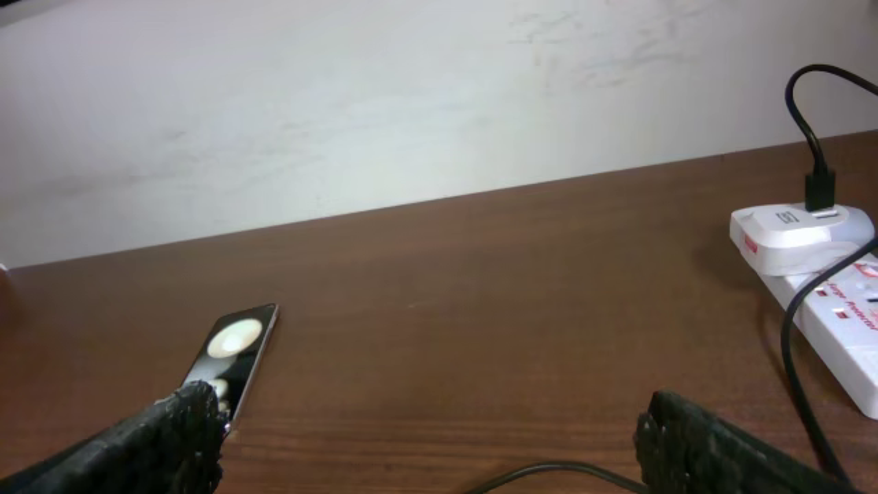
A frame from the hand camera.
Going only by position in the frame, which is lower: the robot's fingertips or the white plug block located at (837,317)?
the robot's fingertips
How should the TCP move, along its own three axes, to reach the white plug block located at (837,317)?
right by 24.4 cm, then down by 8.0 cm, then forward by 15.7 cm
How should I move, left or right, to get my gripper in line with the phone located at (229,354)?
left
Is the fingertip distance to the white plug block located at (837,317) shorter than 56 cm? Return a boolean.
true
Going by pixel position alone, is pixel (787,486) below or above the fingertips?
below
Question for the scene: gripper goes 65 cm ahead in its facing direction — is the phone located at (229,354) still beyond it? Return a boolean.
false
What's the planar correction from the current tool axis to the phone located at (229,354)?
left by 19.8 cm, then down by 19.9 cm
